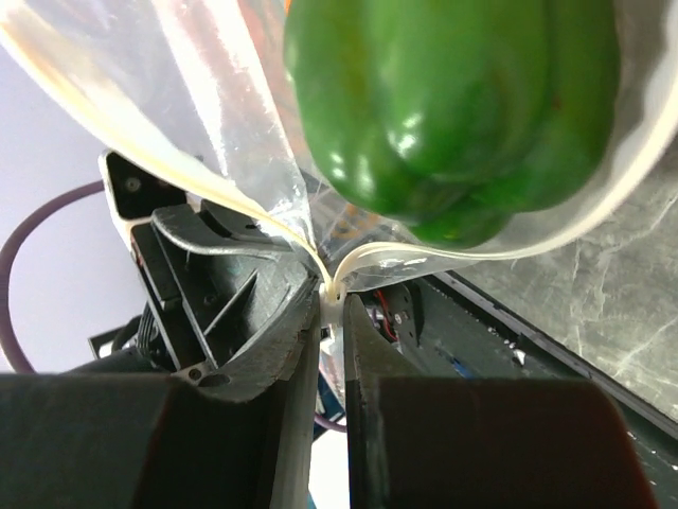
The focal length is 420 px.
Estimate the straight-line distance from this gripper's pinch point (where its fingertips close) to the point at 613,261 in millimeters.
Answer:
122

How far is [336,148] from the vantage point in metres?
0.103

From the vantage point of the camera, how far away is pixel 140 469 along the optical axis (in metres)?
0.032

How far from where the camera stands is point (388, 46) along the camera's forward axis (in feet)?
0.303

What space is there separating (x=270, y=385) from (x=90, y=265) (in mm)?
679

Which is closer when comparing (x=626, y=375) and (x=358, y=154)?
(x=358, y=154)

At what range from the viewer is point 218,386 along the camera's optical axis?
70mm

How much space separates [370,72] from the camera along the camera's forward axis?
0.096m

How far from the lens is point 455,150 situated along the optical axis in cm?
9.4

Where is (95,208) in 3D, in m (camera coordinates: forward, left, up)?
(0.606, 0.369, 0.065)

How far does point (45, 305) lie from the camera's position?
632 millimetres

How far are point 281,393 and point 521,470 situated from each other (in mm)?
51

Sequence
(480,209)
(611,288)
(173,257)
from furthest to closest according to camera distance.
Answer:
1. (173,257)
2. (611,288)
3. (480,209)

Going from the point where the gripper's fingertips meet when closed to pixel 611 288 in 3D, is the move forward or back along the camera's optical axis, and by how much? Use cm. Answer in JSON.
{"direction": "forward", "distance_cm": 3.2}

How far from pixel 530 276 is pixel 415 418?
0.217m

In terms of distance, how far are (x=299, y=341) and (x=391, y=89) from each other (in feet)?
0.203

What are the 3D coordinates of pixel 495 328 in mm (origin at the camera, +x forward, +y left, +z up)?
(277, -99, -50)

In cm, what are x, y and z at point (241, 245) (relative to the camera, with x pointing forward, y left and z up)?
(17.9, 4.6, 0.3)

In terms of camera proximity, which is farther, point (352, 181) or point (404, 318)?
point (404, 318)

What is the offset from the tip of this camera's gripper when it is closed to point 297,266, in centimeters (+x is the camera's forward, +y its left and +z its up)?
(0.6, 1.3, 1.3)

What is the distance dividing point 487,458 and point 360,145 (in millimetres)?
82

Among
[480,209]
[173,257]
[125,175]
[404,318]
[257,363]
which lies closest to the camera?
[257,363]

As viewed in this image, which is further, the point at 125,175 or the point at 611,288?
the point at 125,175

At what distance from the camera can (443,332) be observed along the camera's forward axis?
0.344m

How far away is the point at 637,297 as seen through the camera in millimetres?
171

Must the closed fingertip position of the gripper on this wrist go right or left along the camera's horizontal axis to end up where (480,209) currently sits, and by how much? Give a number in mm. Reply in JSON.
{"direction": "right", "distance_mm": 44}

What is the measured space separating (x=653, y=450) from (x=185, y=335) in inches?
9.13
